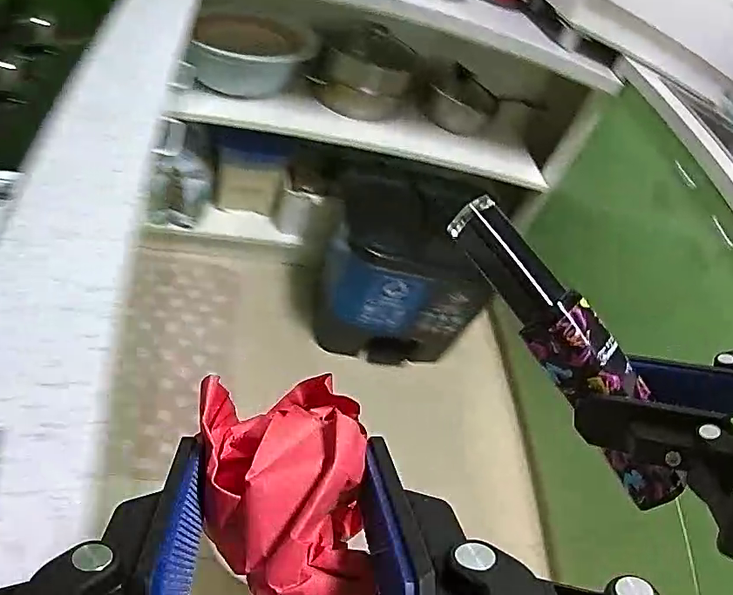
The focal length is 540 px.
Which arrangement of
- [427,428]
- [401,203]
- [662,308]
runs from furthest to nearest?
[427,428] > [401,203] > [662,308]

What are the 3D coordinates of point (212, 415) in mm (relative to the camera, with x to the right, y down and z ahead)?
(-33, 25, 110)

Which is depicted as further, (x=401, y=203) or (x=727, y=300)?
(x=401, y=203)

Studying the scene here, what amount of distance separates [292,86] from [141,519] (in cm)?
125.2

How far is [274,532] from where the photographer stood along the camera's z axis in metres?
0.095

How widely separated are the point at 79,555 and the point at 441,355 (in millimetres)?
1316

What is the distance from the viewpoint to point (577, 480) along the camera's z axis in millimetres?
1100

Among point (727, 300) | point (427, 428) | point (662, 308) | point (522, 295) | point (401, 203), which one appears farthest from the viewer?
point (427, 428)

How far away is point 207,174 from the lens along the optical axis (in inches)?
47.92

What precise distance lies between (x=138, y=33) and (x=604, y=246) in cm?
99.2

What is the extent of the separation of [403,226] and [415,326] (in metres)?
0.252

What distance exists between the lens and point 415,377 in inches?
52.44

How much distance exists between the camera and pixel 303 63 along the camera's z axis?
1144mm

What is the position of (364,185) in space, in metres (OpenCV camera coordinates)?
(0.000, -0.238, 1.133)

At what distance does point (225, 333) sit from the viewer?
4.025ft

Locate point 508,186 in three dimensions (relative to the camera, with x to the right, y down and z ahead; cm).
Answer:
(38.8, -29.7, 139.5)

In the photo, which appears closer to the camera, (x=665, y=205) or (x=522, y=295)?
(x=522, y=295)

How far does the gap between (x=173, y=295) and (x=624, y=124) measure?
1.118 m

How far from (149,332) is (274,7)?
2.741 ft

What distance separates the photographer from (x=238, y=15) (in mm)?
1150

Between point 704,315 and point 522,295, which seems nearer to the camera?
point 522,295

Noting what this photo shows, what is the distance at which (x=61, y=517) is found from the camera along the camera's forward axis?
203 millimetres

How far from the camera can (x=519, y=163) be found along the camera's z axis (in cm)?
133.5
